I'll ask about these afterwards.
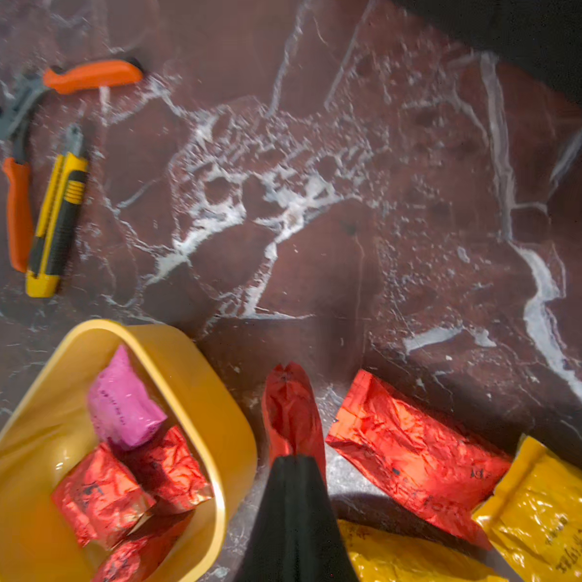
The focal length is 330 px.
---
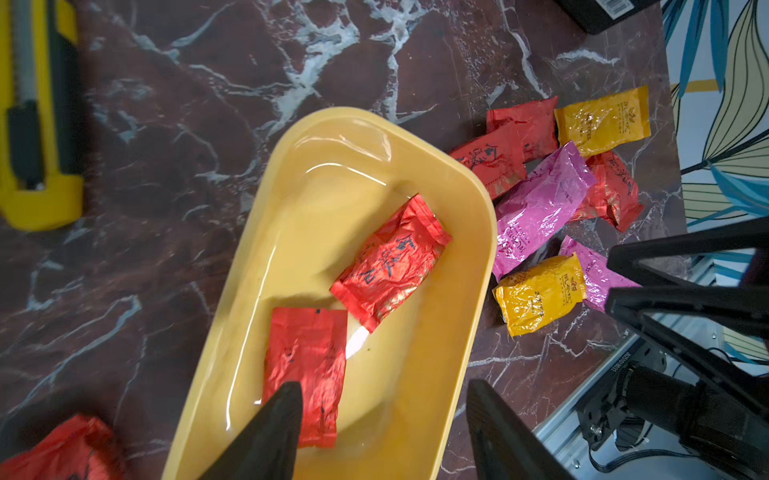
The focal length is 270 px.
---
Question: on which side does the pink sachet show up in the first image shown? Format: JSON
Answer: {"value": "left"}

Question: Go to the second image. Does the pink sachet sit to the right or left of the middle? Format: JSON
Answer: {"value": "right"}

